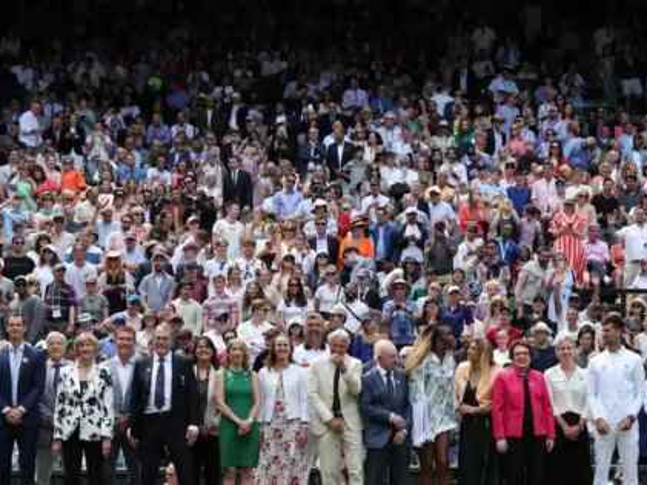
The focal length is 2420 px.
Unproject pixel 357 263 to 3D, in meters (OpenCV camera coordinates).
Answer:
(0.36, 0.22, 25.59)

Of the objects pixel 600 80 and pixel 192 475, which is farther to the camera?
pixel 600 80

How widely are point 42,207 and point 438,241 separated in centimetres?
461

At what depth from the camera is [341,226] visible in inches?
1063

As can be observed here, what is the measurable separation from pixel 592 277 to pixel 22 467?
8.47 meters

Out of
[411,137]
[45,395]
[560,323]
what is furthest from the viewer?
[411,137]

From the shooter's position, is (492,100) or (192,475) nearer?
(192,475)

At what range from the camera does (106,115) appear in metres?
32.3

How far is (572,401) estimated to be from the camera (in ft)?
65.5

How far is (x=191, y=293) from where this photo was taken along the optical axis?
948 inches

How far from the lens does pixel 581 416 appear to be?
19977mm

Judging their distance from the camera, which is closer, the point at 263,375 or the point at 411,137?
the point at 263,375

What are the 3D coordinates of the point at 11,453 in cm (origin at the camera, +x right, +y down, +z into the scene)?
(-253, 172, 1962)

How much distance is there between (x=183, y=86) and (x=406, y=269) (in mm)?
9816

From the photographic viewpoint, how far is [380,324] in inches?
845

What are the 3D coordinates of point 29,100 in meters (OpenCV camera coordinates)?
(-4.00, -1.94, 32.89)

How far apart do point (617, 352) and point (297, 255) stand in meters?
6.21

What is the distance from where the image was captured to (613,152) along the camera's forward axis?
29925 millimetres

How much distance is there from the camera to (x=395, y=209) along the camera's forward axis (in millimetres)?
27450

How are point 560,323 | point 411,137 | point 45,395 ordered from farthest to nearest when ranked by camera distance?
point 411,137 > point 560,323 > point 45,395

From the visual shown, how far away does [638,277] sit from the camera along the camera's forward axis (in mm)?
25957

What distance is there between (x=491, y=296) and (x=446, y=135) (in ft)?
25.7

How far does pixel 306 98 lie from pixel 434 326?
13.5 meters
